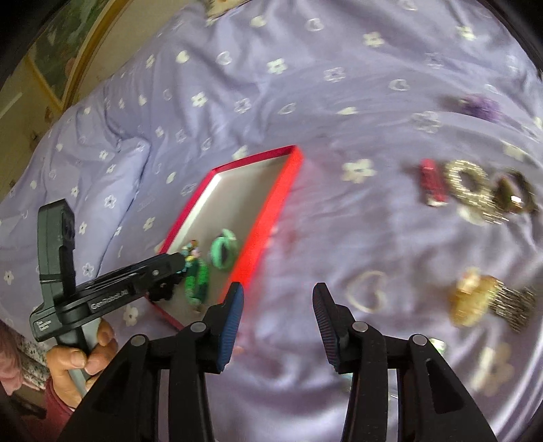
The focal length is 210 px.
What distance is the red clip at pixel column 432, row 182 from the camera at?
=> 171 mm
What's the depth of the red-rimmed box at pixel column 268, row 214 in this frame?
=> 243 mm
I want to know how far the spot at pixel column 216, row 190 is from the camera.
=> 404 mm
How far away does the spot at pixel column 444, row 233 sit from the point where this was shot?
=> 147 mm
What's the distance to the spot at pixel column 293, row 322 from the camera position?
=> 170 mm
